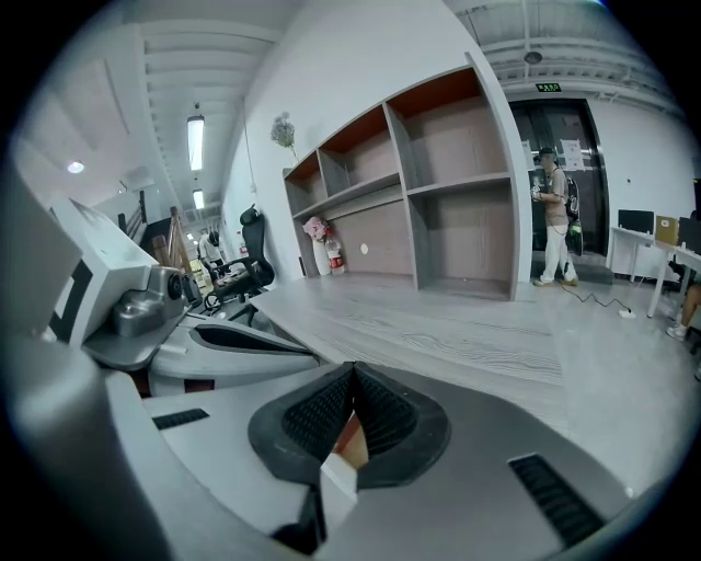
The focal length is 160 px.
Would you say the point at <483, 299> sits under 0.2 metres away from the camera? no
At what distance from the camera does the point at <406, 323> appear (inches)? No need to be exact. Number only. 13
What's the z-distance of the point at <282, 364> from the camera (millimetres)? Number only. 90
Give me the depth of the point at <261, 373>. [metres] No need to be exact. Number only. 0.08
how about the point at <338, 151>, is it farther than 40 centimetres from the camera yes
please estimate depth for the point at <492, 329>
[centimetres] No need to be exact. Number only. 24
